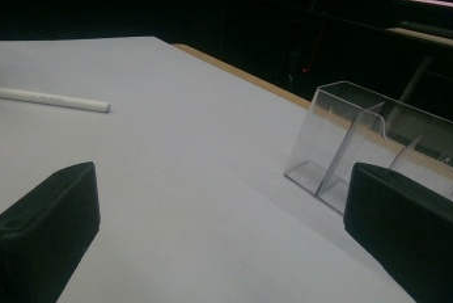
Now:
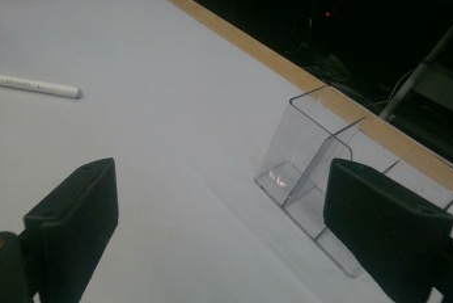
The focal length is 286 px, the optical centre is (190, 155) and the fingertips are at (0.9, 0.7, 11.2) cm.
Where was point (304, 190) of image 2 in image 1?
[332, 182]
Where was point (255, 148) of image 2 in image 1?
[278, 152]
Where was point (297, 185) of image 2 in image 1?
[325, 178]
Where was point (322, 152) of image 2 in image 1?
[347, 140]
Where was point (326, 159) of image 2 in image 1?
[353, 145]
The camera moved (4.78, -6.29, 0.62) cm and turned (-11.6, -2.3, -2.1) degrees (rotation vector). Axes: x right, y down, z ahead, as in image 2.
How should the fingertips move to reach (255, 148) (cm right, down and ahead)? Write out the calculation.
Match in image 1: (278, 152)
Lens distortion: small
Corrected for the turn = (278, 152) rotated by (11.6, 2.3, 2.1) degrees = (294, 96)
Disparity in y = 96 - 148 = -52 px
Pixels from centre = 96 - 155 = -59 px
Depth = (focal length * move down - pixels from centre * move ahead) / disparity = (286 * (-6.29) - (-59) * 0.62) / (-52) = (-1798.94 - (-36.58)) / (-52) = -1762.36 / (-52) = 33.9 cm
Right of the camera = (x - centre x) * depth / focal length = (255 - 190) * 33.9 / 286 = 7.7 cm
Down from the camera = (y - centre y) * depth / focal length = (148 - 155) * 33.9 / 286 = -0.8 cm
From the fingertips = (right, down, depth) - fingertips = (7.7, -0.8, 33.9) - (0.9, 0.7, 11.2) = (6.8, -1.5, 22.7) cm
Between the fingers? no
